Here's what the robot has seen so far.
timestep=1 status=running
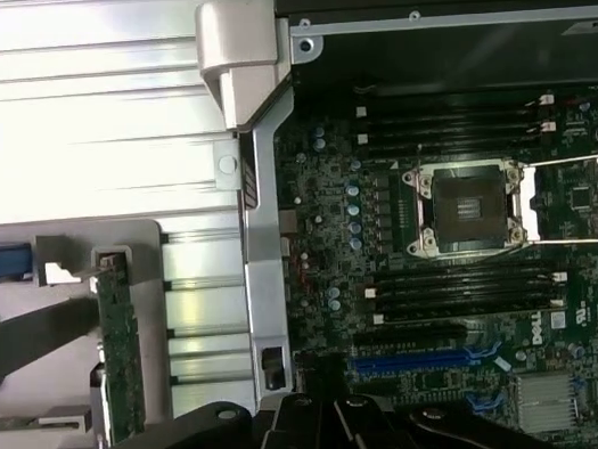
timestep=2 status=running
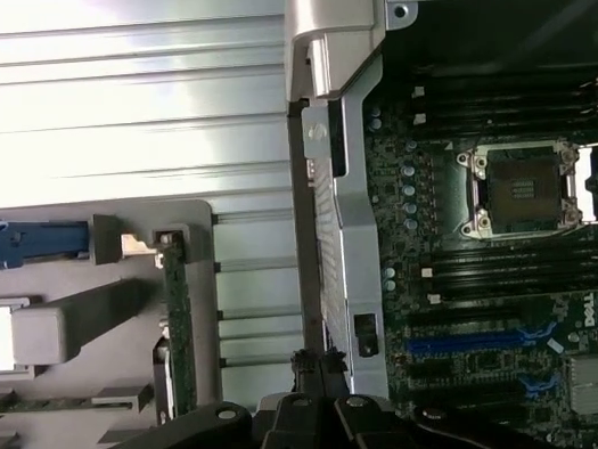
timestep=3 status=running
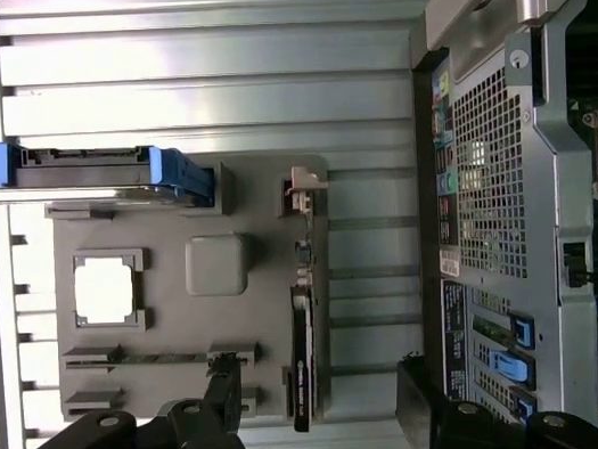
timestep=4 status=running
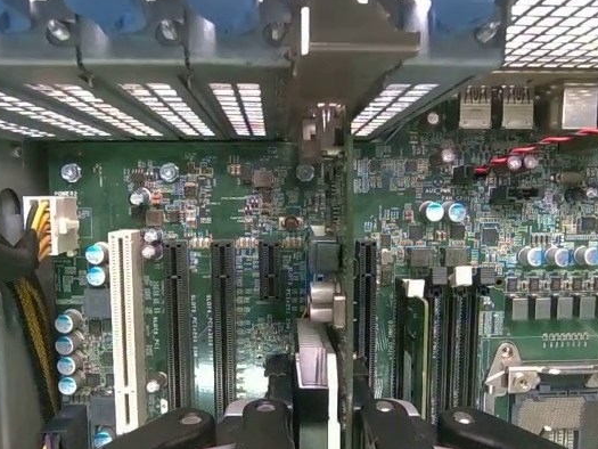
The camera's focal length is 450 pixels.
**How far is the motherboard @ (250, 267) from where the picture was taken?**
197 mm

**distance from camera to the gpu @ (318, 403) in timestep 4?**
116 mm

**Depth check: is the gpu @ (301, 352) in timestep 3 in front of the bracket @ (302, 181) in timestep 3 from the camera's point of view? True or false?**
false

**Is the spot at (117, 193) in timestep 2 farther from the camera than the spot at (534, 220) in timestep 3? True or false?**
true

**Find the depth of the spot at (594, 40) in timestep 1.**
270 mm

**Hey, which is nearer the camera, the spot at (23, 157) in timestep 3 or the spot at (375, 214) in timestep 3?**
the spot at (23, 157) in timestep 3

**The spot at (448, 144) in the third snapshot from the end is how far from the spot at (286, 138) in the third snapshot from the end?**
128 mm

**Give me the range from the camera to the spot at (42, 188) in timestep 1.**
367 mm

